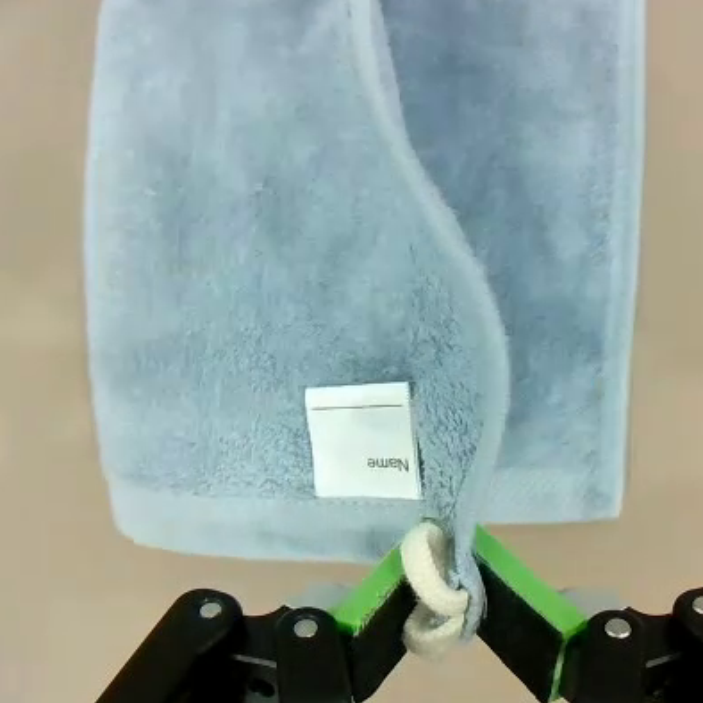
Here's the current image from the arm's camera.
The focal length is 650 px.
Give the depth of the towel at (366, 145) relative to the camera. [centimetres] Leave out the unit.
18.5

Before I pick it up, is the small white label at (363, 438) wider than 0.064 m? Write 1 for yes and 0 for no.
0

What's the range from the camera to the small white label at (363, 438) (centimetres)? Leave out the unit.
20.1

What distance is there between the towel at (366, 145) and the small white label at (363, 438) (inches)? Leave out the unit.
3.5

